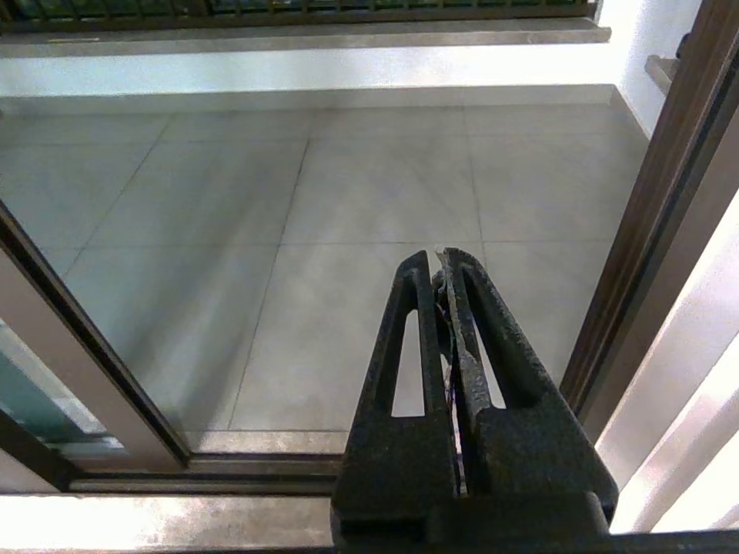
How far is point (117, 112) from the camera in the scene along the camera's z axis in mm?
2091

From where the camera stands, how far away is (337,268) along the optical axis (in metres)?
1.418

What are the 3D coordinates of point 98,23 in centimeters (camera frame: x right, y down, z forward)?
(-105.0, -98.6, 197.5)

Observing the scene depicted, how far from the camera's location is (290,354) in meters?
1.239

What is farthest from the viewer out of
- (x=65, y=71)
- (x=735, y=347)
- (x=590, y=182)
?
(x=65, y=71)

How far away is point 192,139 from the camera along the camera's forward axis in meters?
1.926

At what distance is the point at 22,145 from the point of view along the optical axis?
1.964 m

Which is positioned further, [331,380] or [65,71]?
[65,71]

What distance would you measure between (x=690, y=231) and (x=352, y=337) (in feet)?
2.961

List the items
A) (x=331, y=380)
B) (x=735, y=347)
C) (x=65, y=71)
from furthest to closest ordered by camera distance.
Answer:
(x=65, y=71)
(x=331, y=380)
(x=735, y=347)

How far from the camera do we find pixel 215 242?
1533mm

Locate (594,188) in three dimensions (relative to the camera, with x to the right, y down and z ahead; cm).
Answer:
(73.1, -28.6, 155.9)

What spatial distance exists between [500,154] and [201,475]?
1357 millimetres

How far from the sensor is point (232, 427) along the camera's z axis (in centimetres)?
112.4

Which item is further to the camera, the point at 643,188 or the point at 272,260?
the point at 272,260

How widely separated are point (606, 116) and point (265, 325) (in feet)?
4.869

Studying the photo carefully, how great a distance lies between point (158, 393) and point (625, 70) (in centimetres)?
198.4

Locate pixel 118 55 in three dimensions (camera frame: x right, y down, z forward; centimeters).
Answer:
(-97.4, -86.2, 197.6)

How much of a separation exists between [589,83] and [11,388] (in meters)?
2.113

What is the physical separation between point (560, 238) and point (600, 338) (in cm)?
81.9

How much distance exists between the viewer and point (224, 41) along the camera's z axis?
191.3 centimetres

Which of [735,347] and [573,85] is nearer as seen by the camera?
[735,347]

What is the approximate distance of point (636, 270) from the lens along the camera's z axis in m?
0.554
